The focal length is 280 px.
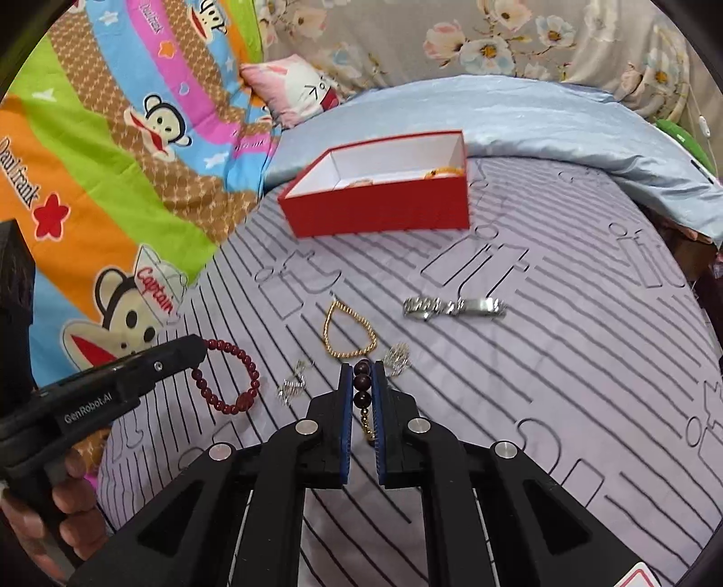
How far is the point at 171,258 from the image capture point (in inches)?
14.29

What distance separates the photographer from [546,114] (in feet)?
1.473

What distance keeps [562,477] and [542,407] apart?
5.3 centimetres

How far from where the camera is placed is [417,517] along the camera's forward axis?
0.129 metres

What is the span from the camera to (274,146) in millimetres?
652

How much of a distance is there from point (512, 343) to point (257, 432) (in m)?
0.212

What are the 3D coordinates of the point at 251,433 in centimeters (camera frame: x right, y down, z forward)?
(-9.1, 10.6, 19.9)

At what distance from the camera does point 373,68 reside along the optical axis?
872 mm

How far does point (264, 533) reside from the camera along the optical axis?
38mm

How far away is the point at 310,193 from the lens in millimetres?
303

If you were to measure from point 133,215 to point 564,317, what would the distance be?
556 mm

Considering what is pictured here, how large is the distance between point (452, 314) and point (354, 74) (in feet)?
4.000

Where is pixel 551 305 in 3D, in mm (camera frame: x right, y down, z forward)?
(157, 1, 196)

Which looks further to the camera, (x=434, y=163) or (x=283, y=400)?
(x=434, y=163)

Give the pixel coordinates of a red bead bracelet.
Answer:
(226,379)

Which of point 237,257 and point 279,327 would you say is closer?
point 279,327

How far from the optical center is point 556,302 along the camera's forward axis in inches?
7.70

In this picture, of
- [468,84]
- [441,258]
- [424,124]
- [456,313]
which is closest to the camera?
[456,313]
